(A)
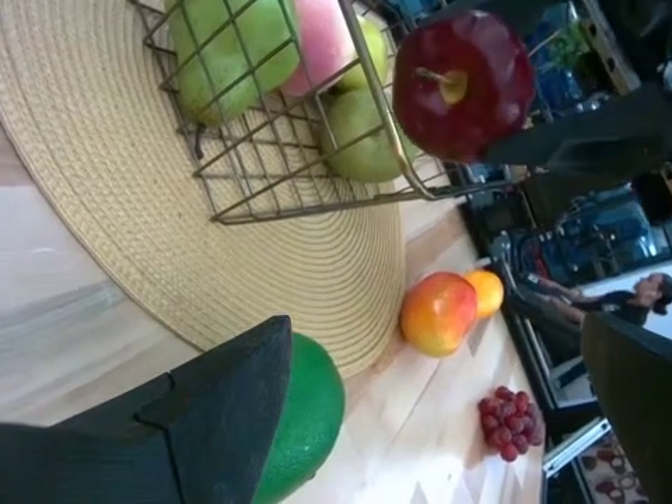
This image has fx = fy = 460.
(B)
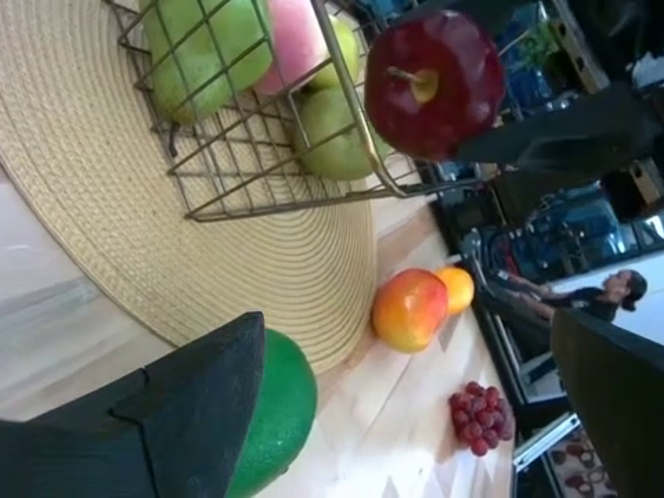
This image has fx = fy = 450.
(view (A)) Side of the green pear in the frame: left.
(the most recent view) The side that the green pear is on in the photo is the left.
